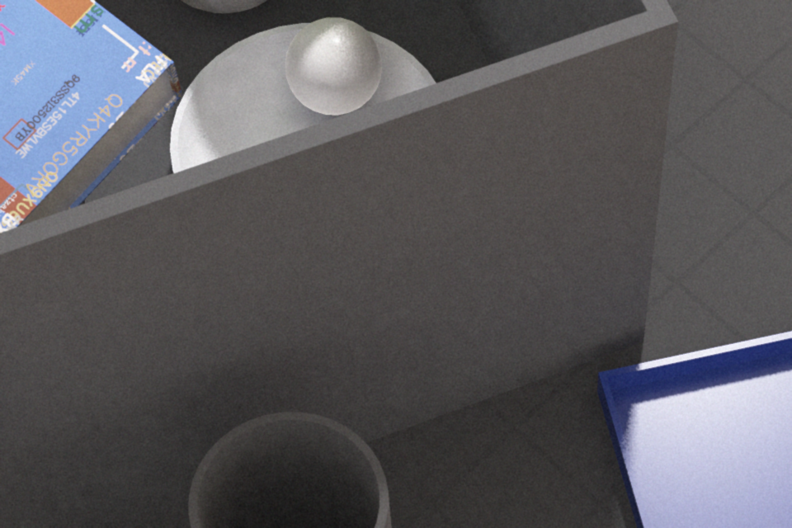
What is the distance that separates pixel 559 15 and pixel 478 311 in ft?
0.369

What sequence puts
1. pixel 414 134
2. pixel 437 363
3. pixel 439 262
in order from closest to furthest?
pixel 414 134 < pixel 439 262 < pixel 437 363

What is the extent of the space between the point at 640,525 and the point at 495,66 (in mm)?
228

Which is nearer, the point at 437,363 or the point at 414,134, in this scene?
the point at 414,134

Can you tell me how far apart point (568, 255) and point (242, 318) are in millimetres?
128

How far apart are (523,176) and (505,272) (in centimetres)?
6.2

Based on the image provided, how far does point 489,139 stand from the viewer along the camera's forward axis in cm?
83.8

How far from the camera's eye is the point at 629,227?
36.46 inches

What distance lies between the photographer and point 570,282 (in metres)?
0.945

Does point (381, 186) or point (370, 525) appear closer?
point (381, 186)

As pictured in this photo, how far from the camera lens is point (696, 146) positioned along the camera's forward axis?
1056mm

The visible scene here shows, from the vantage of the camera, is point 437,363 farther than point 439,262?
Yes

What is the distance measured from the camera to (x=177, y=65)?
3.547 feet

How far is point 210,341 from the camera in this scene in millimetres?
881

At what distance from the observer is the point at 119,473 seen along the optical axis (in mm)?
938

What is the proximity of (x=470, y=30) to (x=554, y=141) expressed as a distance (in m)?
0.239

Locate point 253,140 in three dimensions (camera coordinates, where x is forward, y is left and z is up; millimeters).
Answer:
(1056, 59, 51)

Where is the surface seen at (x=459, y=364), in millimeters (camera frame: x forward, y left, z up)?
(967, -24, -38)

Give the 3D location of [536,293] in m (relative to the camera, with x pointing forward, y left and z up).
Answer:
(0.942, -0.052, -0.011)

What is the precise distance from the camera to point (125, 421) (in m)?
0.906

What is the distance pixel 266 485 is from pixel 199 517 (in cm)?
5.5

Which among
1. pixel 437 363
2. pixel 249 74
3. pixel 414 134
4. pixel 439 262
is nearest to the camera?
pixel 414 134

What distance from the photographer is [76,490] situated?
93.6cm
